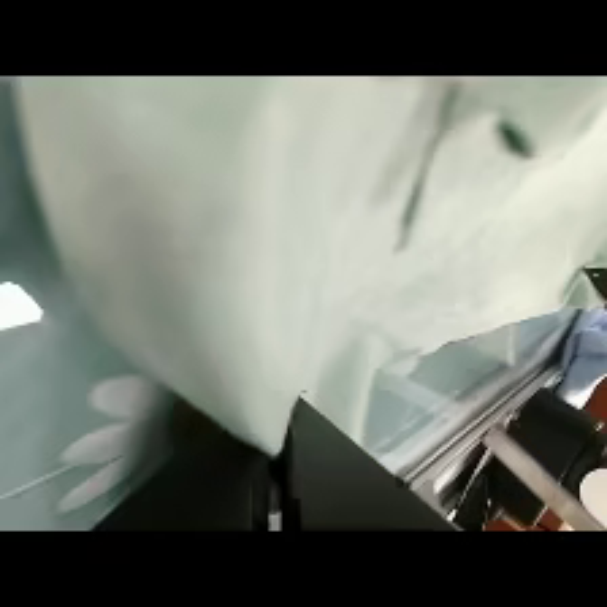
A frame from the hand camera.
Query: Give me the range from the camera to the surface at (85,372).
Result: Approx. 7.1 in.
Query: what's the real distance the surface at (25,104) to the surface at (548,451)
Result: Approx. 26.2 in.
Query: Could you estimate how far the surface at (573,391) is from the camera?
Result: Approx. 31.1 in.
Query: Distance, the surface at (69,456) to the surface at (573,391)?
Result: Approx. 28.7 in.
